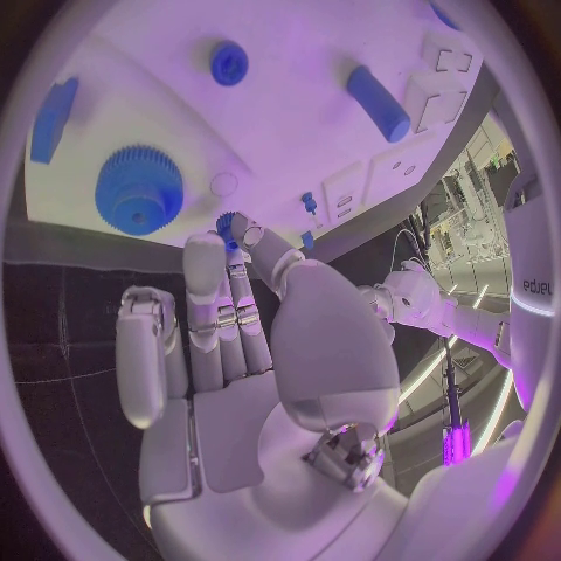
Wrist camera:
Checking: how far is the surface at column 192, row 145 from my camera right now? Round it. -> Its depth is about 0.07 m.
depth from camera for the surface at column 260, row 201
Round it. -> Looks like 0.15 m.
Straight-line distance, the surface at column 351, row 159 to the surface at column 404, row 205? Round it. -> It comes to 0.36 m.
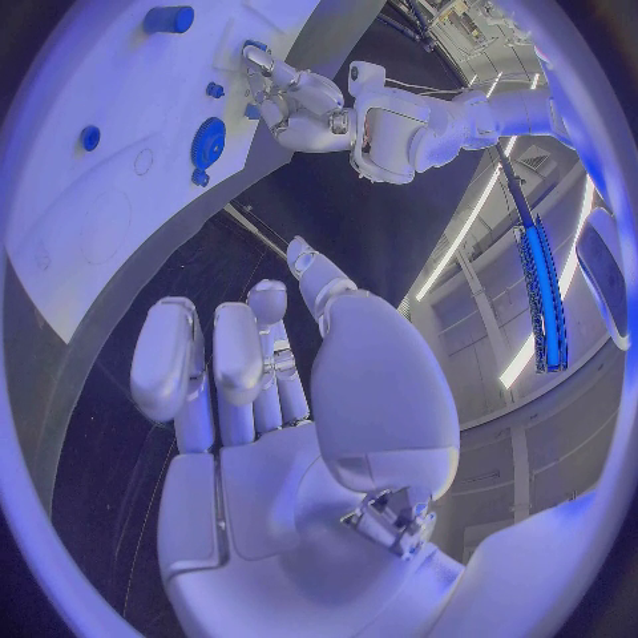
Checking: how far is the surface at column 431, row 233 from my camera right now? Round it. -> Its depth is about 1.03 m.
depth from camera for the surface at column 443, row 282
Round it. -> Looks like 2.21 m.
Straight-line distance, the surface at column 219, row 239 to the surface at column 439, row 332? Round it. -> It comes to 2.77 m.
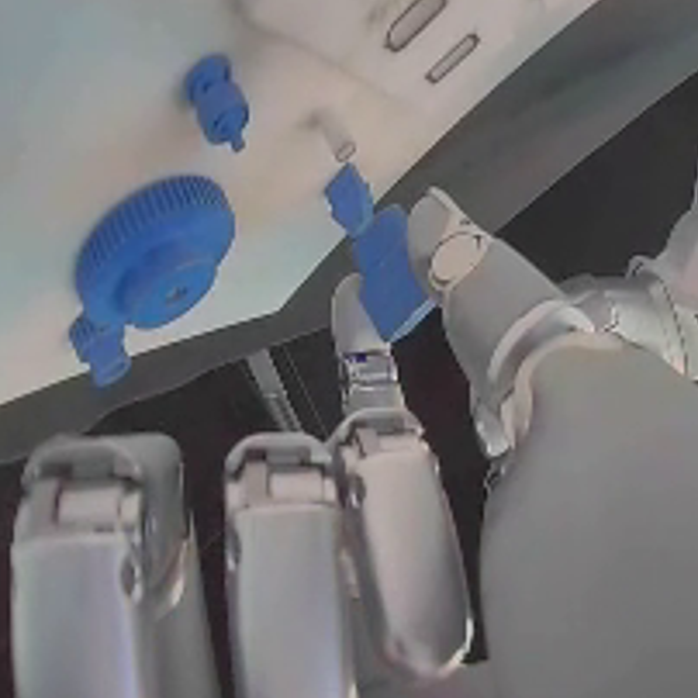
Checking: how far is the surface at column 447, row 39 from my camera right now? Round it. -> Its depth is about 0.16 m.
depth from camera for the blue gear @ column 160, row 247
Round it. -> Looks like 0.15 m.
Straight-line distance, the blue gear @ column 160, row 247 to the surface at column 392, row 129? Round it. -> It comes to 0.12 m.
